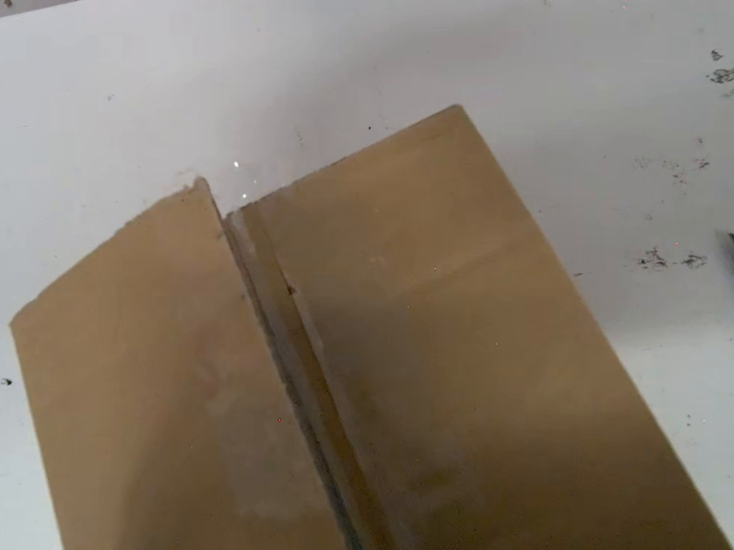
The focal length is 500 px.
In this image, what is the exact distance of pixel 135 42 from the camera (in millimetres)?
338

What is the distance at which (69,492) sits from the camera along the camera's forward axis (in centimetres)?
10.5

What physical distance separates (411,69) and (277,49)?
3.51 inches

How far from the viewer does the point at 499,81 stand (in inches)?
13.01

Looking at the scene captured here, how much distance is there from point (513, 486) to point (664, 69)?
306 mm

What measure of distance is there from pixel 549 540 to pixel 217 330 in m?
0.080

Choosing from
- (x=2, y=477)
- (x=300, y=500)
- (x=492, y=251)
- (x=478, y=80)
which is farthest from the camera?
(x=478, y=80)

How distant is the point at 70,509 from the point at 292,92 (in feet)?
0.907

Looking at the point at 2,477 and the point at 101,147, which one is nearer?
the point at 2,477

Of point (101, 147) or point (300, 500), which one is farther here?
point (101, 147)

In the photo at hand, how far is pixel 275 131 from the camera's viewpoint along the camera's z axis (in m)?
0.319

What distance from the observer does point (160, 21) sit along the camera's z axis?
1.125 feet

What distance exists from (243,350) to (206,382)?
0.41 inches

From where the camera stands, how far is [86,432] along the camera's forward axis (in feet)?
0.351

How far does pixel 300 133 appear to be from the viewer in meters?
0.319

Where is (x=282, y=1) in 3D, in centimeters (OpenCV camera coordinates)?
(-6.1, -17.6, 34.8)

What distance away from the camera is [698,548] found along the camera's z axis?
0.109 m

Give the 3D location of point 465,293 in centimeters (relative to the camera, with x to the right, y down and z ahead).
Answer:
(2.1, 0.4, 12.0)

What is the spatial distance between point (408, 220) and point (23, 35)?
0.373 metres

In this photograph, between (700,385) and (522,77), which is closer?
(700,385)

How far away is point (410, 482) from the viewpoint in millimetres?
107

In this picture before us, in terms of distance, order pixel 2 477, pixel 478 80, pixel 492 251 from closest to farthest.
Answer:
pixel 492 251
pixel 2 477
pixel 478 80

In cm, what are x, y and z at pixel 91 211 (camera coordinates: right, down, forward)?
(-17.9, -3.9, 30.1)
